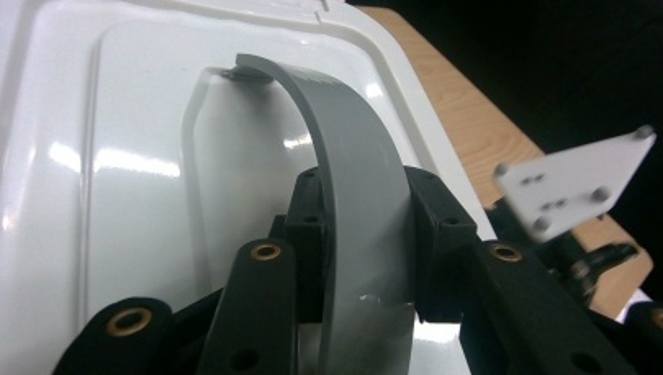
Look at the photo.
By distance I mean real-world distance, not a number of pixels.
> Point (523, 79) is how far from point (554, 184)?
1.043m
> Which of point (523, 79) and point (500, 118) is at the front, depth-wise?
point (500, 118)
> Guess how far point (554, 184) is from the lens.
0.188m
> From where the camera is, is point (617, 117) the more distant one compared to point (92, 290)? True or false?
true
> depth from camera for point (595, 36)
0.906m
